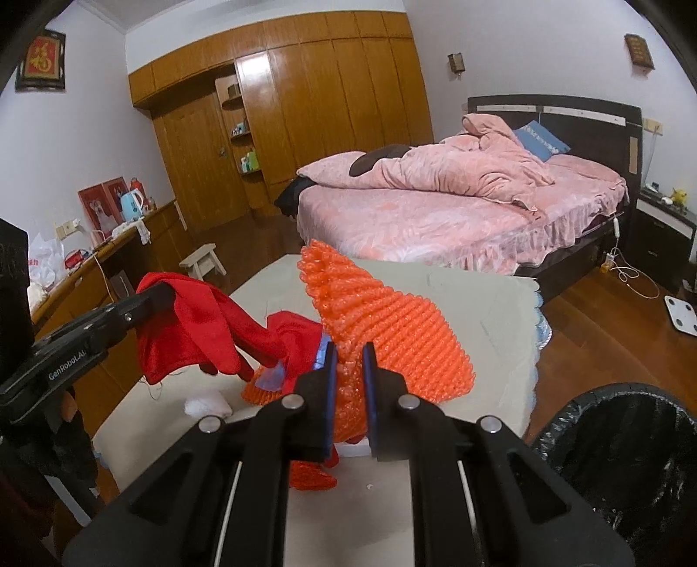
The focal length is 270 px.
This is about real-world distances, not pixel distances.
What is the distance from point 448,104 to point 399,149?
218.4cm

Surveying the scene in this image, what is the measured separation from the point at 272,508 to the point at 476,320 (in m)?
0.369

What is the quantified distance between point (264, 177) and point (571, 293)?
308.8cm

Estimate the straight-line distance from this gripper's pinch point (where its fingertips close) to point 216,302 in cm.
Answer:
10.7

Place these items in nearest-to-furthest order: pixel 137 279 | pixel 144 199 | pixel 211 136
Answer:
pixel 137 279 < pixel 144 199 < pixel 211 136

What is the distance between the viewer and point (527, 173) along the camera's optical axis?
90.5 cm

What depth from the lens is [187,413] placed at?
11.81 inches

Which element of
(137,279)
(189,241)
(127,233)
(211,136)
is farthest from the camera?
(211,136)

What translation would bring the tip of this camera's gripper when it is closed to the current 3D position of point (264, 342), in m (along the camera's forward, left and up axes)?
(0.066, 0.067, -0.007)

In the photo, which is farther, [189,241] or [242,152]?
[242,152]

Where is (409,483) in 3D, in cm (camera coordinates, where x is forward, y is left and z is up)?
(19.3, -5.5, -18.2)

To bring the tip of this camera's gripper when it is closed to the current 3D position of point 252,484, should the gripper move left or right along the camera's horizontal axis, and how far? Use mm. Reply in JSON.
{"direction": "left", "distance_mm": 23}

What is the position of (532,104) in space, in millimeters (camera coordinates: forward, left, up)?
(1481, -1572, 1557)

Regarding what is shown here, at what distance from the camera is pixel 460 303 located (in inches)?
15.36

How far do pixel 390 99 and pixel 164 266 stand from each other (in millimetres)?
3120

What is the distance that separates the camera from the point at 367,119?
9.279 feet

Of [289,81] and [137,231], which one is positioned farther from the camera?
[289,81]

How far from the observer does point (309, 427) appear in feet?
0.230

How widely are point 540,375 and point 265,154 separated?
3156mm

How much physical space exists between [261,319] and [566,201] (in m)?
1.223

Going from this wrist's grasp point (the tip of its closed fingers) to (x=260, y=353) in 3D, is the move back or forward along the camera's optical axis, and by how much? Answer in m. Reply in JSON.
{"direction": "forward", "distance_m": 0.072}

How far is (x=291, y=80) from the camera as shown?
233.3 cm

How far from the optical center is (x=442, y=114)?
2744 mm

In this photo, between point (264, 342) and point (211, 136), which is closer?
point (264, 342)

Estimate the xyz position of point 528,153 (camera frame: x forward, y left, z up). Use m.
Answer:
(1.061, -0.954, 0.710)

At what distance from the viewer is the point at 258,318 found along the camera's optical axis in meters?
0.469

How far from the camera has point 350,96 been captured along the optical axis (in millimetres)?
2616
